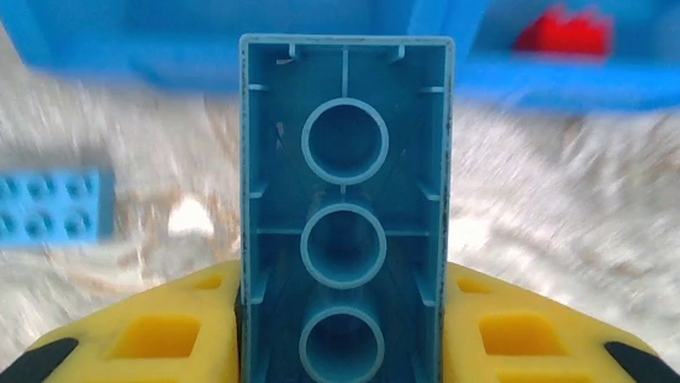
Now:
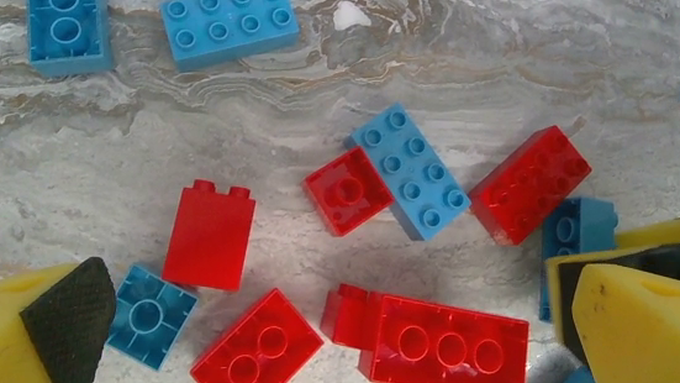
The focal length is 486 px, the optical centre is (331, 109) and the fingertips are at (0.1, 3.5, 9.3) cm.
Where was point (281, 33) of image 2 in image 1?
[77, 239]
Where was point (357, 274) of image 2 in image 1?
out of view
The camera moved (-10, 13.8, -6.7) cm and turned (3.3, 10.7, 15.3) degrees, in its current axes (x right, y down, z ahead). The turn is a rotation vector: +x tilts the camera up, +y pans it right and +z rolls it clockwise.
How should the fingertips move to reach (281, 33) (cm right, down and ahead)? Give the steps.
Same point in image 1: (77, 239)
Lens distortion: small
Corrected for the turn = (77, 239) rotated by (-3.3, -10.7, -15.3) degrees = (-3, 372)
Shift in y = 372 - 33 = 339 px
Pixels from centre = 372 - 109 = 263 px
Depth = (focal length * move down - pixels from centre * move ahead) / shift = (486 * 13.8 - 263 * (-6.7)) / 339 = (6706.8 - (-1762.1)) / 339 = 8468.9 / 339 = 25.0 cm
Right of the camera = (x - centre x) * depth / focal length = (281 - 331) * 25.0 / 486 = -2.6 cm
Down from the camera = (y - centre y) * depth / focal length = (33 - 109) * 25.0 / 486 = -3.9 cm
From the fingertips = (right, down, depth) - fingertips = (-2.6, -3.9, 25.0) - (0.1, 3.5, 9.3) = (-2.7, -7.4, 15.7) cm
Between the fingers? no
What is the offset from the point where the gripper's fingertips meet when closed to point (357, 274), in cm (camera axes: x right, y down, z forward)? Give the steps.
Same point in image 1: out of view, so can't triangulate
Depth: about 24.1 cm
Right of the camera = (x - centre x) * depth / focal length = (357 - 331) * 24.1 / 486 = 1.3 cm
Down from the camera = (y - centre y) * depth / focal length = (274 - 109) * 24.1 / 486 = 8.2 cm
From the fingertips = (right, down, depth) - fingertips = (1.3, 8.2, 24.1) - (0.1, 3.5, 9.3) = (1.2, 4.7, 14.8) cm
Between the fingers? no
